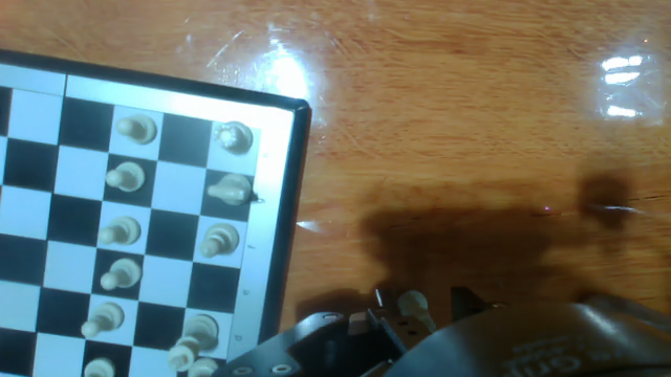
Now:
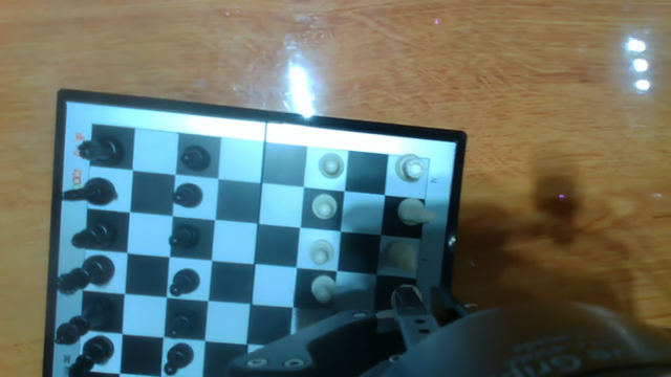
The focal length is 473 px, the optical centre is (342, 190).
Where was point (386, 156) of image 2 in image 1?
[210, 123]
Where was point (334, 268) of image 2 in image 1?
[142, 251]
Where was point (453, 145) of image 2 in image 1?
[290, 114]
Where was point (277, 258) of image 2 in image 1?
[74, 234]
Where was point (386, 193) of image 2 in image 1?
[208, 166]
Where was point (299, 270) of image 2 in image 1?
[99, 251]
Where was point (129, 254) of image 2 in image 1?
out of view
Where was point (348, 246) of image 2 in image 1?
[159, 226]
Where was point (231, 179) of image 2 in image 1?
[22, 138]
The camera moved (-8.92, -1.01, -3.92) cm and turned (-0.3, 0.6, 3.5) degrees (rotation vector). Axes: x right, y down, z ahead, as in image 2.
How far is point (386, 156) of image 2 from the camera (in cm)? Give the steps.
Same point in image 1: (210, 123)
Lens distortion: small
Without the rotation = (210, 123) rotated by (0.3, -0.6, -3.5) degrees = (201, 129)
Parallax in x = 201 - 386 = -185 px
Pixels from centre = 201 - 342 = -141 px
Depth = (focal length * move right - pixels from centre * move ahead) / parallax = (473 * (-8.92) - (-141) * (-3.92)) / (-185) = (-4219.16 - 552.72) / (-185) = -4771.88 / (-185) = 25.8 cm
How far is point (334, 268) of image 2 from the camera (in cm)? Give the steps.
Same point in image 1: (142, 251)
Lens distortion: small
Without the rotation = (142, 251) rotated by (0.3, -0.6, -3.5) degrees = (140, 261)
Parallax in x = 140 - 334 = -194 px
Pixels from centre = 140 - 342 = -202 px
Depth = (focal length * move right - pixels from centre * move ahead) / parallax = (473 * (-8.92) - (-202) * (-3.92)) / (-194) = (-4219.16 - 791.84) / (-194) = -5011 / (-194) = 25.8 cm
